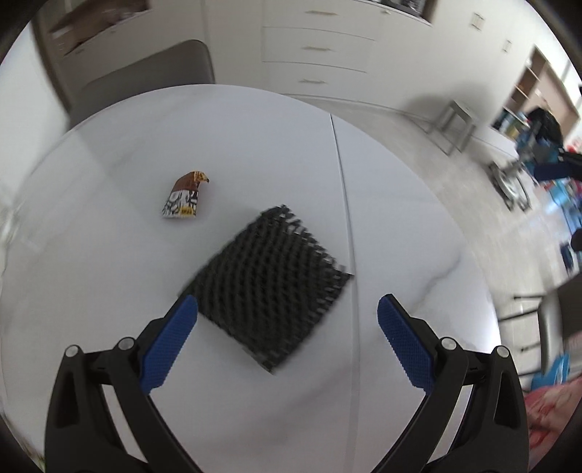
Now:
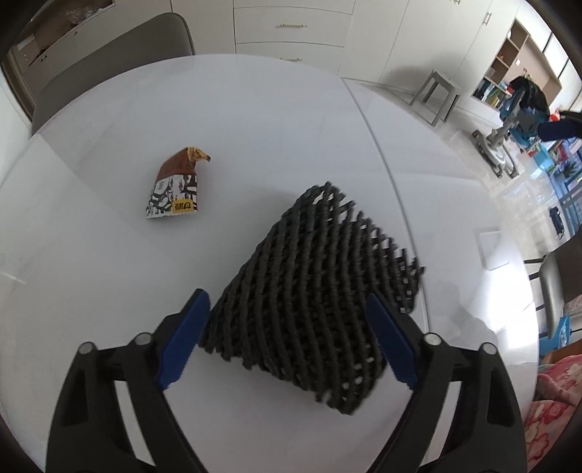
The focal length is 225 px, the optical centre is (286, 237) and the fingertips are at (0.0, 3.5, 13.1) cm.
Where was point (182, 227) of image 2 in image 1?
[183, 226]
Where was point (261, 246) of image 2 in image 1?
[227, 242]
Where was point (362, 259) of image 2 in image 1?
[296, 260]
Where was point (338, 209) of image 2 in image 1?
[286, 224]
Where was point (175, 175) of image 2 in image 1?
[184, 190]
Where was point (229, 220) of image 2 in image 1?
[216, 225]
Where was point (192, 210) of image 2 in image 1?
[192, 215]
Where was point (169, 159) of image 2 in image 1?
[181, 177]
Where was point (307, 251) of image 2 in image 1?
[255, 247]
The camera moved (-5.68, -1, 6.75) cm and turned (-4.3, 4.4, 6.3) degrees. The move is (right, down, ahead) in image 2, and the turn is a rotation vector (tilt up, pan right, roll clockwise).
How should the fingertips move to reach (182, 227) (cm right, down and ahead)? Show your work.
In image 1: (183, 226)
Lens distortion: too large to triangulate
Depth by eye ≈ 17.0 cm
Right of the camera ≈ -8.6 cm
Down from the camera ≈ -0.8 cm
From the fingertips = (right, down, depth) − fingertips = (-8.6, -0.8, 17.0) − (0.0, 3.5, 13.1) = (-8.6, -4.3, 3.9) cm
Between the fingers? no
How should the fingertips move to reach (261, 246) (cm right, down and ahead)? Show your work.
In image 1: (227, 242)
Lens distortion: small
With the camera's turn undone = (227, 242) rotated by (4.3, -4.4, -6.3) degrees = (208, 233)
Parallax in x = 208 − 261 = -53 px
Pixels from centre = 208 − 286 = -78 px
Depth = (focal length × move right − pixels from centre × move ahead) / parallax = (225 × (-5.68) − (-78) × 6.75) / (-53) = (-1278 − (-526.5)) / (-53) = -751.5 / (-53) = 14.2 cm
Right of the camera = (x − centre x) × depth / focal length = (261 − 286) × 14.2 / 225 = -1.6 cm
Down from the camera = (y − centre y) × depth / focal length = (246 − 237) × 14.2 / 225 = 0.6 cm
From the fingertips = (right, down, depth) − fingertips = (-1.6, 0.6, 14.2) − (0.0, 3.5, 13.1) = (-1.6, -2.9, 1.1) cm
Between the fingers? no
